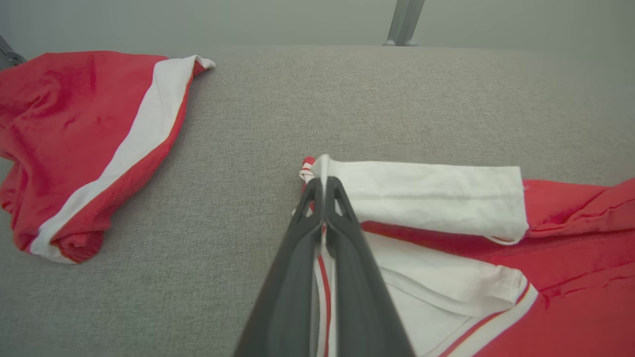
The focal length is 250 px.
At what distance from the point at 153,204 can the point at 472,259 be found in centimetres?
25.4

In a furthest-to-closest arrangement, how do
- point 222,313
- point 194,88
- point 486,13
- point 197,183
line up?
point 486,13, point 194,88, point 197,183, point 222,313

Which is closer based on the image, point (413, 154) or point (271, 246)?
point (271, 246)

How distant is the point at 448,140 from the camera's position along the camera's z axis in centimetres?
25.7

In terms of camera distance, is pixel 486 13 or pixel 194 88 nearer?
pixel 194 88

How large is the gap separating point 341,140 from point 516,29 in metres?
0.807

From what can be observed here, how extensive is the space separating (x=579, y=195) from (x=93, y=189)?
1.289 ft

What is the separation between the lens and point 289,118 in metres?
0.263

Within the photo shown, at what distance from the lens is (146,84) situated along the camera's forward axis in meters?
0.241

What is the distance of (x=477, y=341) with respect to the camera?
159mm

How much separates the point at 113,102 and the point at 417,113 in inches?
12.49

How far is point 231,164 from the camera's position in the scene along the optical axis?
22.6 cm

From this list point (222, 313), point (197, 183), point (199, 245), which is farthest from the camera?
point (197, 183)

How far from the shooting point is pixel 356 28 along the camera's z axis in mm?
633

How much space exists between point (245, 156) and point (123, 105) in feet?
0.423

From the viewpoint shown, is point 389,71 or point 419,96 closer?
point 419,96

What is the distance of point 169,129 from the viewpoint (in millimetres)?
223

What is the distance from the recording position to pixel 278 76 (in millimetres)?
310

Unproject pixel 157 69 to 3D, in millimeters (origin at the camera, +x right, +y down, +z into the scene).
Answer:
(-166, -113, 245)

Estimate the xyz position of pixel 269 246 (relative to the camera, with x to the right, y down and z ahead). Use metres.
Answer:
(-0.036, 0.052, 0.189)

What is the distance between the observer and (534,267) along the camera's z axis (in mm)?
187

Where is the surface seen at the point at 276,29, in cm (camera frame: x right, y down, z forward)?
(-10.4, -38.0, 61.0)

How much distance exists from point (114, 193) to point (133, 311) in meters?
0.082
